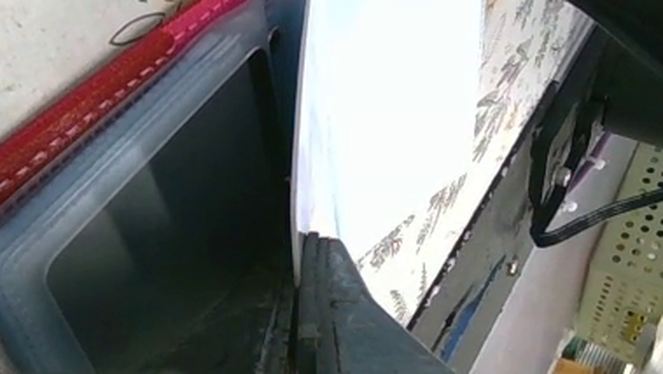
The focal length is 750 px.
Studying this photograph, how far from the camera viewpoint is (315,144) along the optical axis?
0.15 m

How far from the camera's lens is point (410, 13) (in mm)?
173

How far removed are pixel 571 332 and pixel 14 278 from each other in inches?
34.34

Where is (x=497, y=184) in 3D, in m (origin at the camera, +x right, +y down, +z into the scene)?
(0.074, -0.001, 0.340)

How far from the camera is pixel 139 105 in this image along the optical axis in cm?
11.1

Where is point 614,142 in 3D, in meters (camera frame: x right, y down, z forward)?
(0.227, -0.036, 0.607)

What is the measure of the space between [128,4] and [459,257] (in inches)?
9.43

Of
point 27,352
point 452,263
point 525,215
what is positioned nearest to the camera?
point 27,352

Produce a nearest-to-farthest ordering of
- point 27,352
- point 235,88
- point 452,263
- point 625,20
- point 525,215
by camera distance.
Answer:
point 27,352
point 235,88
point 625,20
point 452,263
point 525,215

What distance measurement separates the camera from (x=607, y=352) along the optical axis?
2.915 ft

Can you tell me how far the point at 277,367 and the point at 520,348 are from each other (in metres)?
0.52

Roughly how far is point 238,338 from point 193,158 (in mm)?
39

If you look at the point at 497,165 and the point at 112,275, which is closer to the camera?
the point at 112,275

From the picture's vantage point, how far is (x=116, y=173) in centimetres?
10.5

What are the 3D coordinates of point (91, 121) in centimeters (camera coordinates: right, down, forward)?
(-3.4, -0.9, 10.6)

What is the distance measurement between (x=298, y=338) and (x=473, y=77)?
0.14m

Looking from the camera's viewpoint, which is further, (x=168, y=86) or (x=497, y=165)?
(x=497, y=165)

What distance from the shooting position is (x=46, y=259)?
96 millimetres

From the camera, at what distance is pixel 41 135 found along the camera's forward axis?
0.10 m

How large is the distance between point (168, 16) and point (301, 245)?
0.04 m

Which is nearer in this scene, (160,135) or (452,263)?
(160,135)

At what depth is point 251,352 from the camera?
87mm

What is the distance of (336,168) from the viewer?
17.4cm
